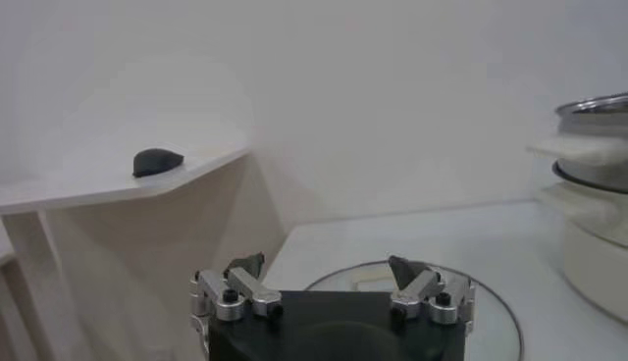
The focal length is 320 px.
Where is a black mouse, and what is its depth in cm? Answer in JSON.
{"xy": [155, 161], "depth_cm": 55.0}
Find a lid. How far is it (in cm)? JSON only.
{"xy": [496, 337], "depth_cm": 35.9}
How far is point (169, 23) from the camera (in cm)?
69.0
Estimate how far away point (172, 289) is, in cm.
91.1
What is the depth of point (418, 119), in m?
0.682
